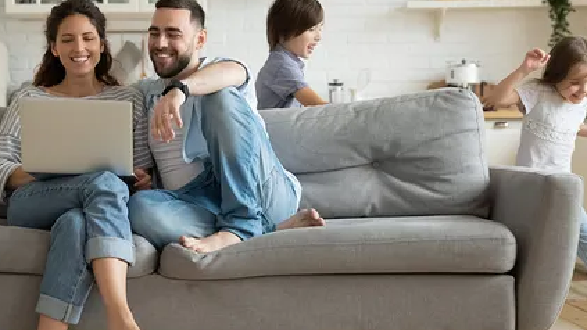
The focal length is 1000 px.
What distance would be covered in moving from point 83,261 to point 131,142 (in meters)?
0.33

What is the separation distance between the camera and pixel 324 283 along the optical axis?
8.10 feet

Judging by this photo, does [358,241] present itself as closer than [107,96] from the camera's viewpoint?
Yes

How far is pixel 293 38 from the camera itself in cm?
365

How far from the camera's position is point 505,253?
8.08 feet

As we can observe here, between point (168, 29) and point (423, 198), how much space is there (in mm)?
877

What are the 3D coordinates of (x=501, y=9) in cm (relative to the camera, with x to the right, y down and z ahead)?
(129, -97, 621)

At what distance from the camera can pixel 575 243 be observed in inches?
97.4

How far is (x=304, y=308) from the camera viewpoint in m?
2.46

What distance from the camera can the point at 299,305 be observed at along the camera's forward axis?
8.06 ft

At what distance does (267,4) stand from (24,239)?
3.97m

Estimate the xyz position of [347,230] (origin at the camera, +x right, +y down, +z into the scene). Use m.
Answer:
(0.13, 0.16, 2.47)

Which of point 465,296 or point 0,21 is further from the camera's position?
point 0,21

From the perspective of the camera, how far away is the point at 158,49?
9.16 feet

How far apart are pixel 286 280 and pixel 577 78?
144cm

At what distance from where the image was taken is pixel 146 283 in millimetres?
2445

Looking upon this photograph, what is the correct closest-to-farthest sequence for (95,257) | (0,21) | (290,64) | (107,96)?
1. (95,257)
2. (107,96)
3. (290,64)
4. (0,21)

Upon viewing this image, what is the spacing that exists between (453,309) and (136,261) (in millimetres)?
785

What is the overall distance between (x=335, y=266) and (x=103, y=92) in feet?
3.12

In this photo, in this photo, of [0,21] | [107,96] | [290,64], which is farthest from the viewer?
[0,21]

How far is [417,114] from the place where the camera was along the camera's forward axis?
2.93 metres

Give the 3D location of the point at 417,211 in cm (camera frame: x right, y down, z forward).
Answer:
(36, 13, 290)

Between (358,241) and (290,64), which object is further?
(290,64)
